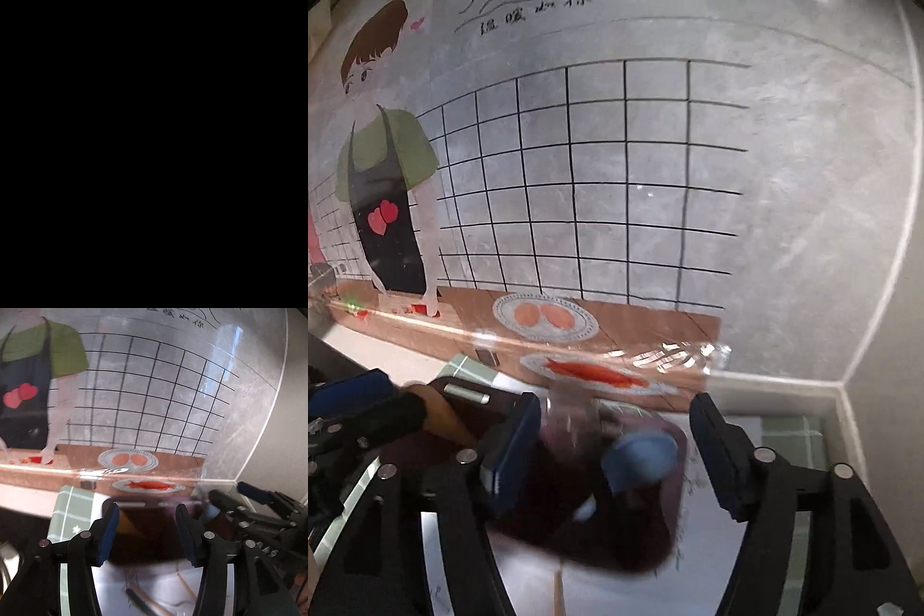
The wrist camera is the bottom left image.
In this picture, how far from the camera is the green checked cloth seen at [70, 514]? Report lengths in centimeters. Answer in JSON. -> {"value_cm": 22.4}
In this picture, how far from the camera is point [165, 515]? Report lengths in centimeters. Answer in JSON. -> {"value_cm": 19.0}
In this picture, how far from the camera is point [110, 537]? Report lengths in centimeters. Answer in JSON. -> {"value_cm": 8.0}
